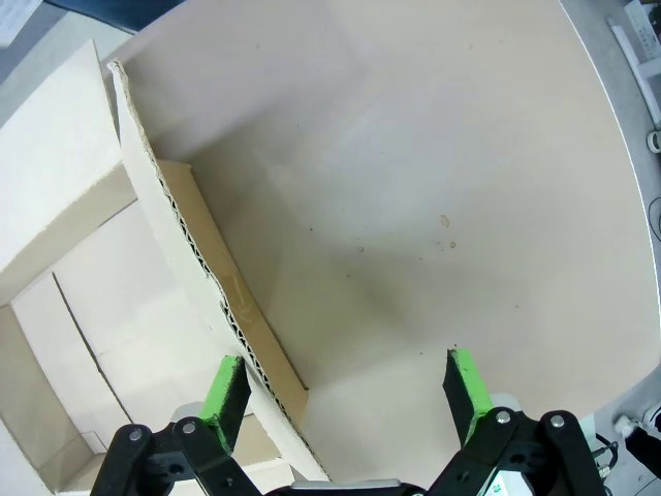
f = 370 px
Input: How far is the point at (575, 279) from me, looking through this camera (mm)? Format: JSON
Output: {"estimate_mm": 309}
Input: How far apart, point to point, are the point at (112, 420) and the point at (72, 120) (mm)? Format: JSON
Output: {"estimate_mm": 362}
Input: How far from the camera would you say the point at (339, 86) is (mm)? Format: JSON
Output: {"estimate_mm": 300}
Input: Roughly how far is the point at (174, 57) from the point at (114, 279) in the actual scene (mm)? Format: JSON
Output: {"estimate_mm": 236}
